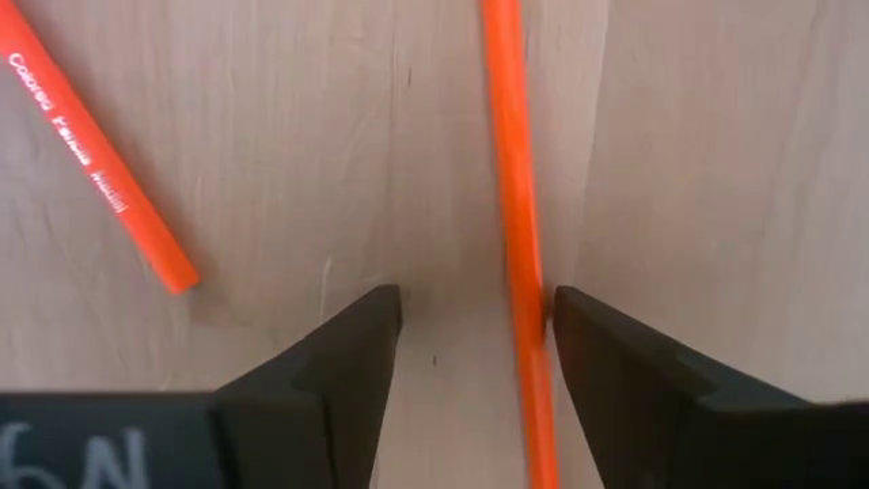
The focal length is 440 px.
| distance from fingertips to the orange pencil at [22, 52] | 4.3 inches |
